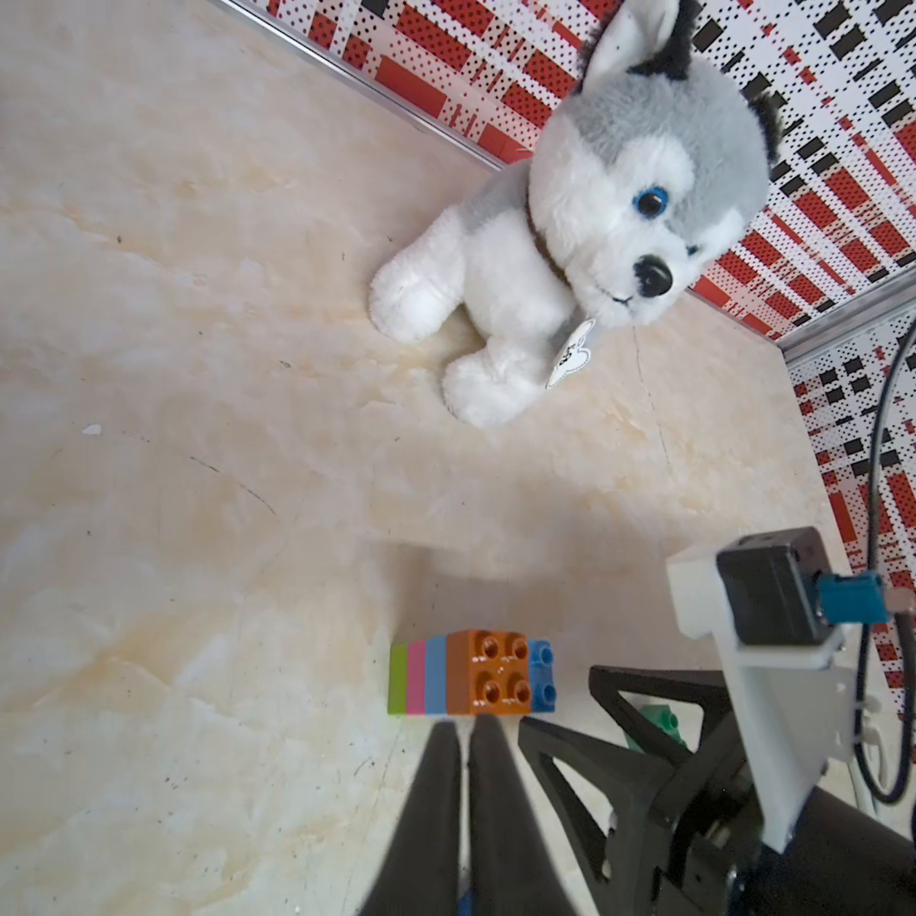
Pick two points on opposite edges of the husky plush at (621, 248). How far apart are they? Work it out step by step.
Real size ≈ 10.0 cm
Endpoints: (525, 161), (675, 298)
Size in the image = √((675 - 525)² + (298 - 161)²) = 203 px
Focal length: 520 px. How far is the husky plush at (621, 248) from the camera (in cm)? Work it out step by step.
Depth = focal length · real size / size in the image = 520 · 10.0 / 203 = 25.6 cm
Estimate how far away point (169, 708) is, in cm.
21.5
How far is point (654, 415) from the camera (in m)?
0.507
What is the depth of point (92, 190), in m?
0.269
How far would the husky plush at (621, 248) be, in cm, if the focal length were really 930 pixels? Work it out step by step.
Depth = focal length · real size / size in the image = 930 · 10.0 / 203 = 45.8 cm
